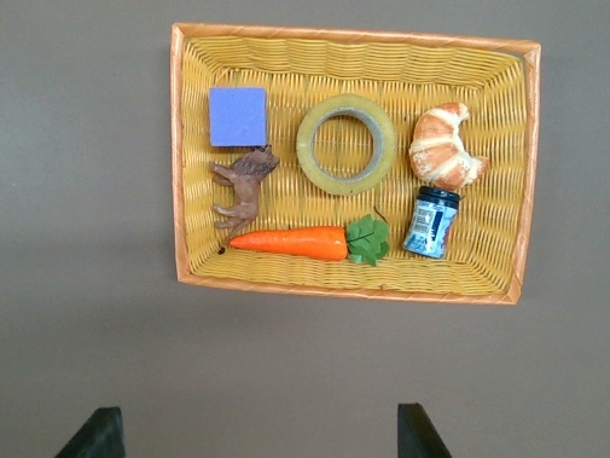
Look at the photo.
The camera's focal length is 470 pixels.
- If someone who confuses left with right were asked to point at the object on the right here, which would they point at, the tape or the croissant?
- the tape
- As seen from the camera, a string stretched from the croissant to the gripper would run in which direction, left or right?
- left
